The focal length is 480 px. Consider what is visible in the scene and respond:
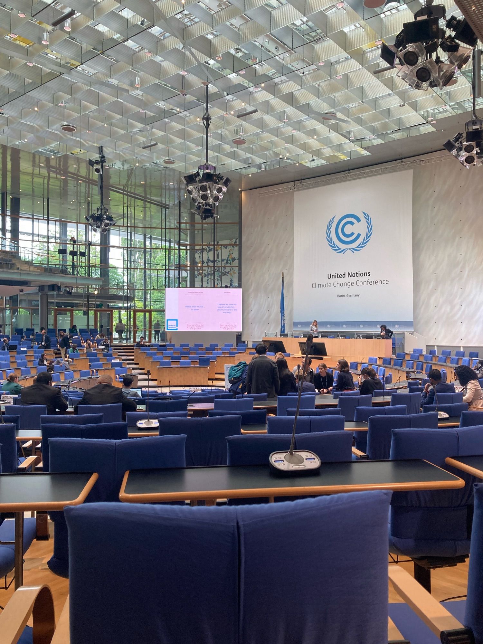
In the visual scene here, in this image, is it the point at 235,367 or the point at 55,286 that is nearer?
the point at 235,367

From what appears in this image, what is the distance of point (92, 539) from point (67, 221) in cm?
2517

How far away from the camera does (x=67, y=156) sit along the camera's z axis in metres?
18.8

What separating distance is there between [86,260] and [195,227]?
18.9 feet

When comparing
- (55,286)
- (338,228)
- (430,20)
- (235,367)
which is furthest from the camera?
(55,286)

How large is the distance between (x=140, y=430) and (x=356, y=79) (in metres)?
12.1

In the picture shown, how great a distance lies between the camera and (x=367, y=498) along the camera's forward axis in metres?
1.10

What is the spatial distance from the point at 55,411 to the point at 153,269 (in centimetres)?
1960

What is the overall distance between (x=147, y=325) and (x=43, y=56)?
1530 centimetres

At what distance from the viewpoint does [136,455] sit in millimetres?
2359

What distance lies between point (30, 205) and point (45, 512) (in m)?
22.8

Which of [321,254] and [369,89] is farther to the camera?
[321,254]

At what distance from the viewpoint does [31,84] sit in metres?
12.9

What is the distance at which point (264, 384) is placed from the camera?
6.99m

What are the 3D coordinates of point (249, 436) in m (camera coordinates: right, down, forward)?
(0.04, 0.60, 2.47)

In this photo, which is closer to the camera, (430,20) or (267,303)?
(430,20)

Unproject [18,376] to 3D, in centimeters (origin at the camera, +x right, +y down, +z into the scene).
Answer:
(-461, 114, 984)

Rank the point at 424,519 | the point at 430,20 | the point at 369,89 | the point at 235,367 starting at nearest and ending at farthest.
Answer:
the point at 424,519, the point at 430,20, the point at 235,367, the point at 369,89

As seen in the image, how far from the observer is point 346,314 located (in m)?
18.8

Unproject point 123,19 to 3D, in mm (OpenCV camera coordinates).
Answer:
(-2515, -6453, 10133)

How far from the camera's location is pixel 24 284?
21.1 meters

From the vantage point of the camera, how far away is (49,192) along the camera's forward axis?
2245 centimetres

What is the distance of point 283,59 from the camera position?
454 inches
